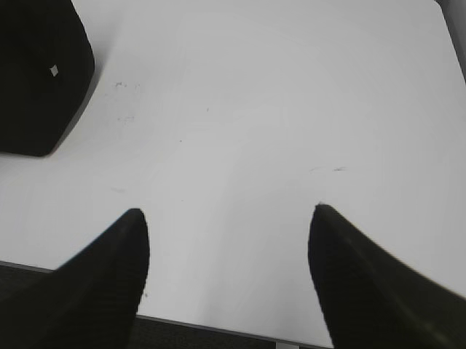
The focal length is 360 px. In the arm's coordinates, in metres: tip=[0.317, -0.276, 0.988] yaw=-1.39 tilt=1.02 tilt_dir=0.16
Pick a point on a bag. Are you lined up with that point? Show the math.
Bag: at (47, 65)
Going straight down, the gripper lands at: (220, 336)
Offset right in the image ≈ -0.167 m
Offset up in the image ≈ 0.227 m
Image right, in the arm's axes = (cos(yaw), sin(yaw)) = (cos(-1.39), sin(-1.39)) = (0.180, -0.984)
Image up, in the arm's axes = (-sin(yaw), cos(yaw)) = (0.984, 0.180)
Move = offset right × image right + offset up × image up = -0.167 × (0.180, -0.984) + 0.227 × (0.984, 0.180) = (0.193, 0.205) m
New position = tip + move = (0.317, -0.276) + (0.193, 0.205) = (0.510, -0.071) m
Distance to move = √(0.193² + 0.205²) = 0.282 m
Lined up (within 0.02 m)? 0.282 ≥ 0.02, so no
